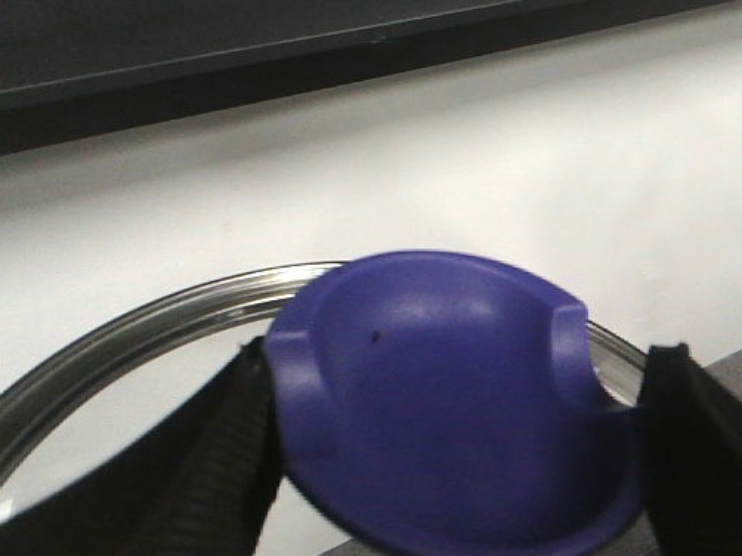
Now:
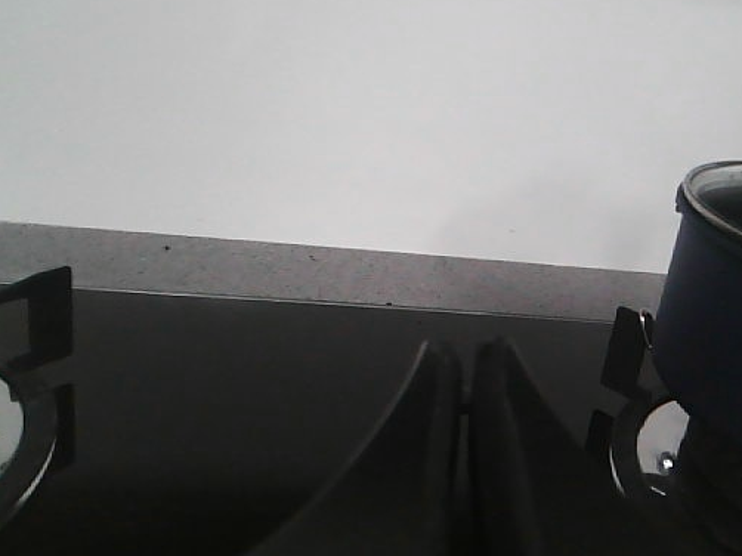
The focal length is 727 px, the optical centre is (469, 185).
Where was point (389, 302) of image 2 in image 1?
out of view
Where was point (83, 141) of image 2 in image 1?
out of view
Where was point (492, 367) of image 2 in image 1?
on the gripper
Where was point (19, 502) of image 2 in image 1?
out of view
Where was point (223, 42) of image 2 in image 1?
out of view
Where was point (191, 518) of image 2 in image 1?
out of view
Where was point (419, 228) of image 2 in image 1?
[293, 533]
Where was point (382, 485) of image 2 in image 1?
on the gripper
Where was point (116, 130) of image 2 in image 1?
out of view
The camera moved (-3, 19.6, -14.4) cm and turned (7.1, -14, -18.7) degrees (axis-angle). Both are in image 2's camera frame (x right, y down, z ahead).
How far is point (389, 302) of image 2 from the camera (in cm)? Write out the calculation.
Same point in image 1: out of view, so can't triangulate
Depth by eye ≈ 49.5 cm
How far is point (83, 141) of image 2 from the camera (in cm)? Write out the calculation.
Same point in image 1: out of view, so can't triangulate
Depth by eye ≈ 50.6 cm
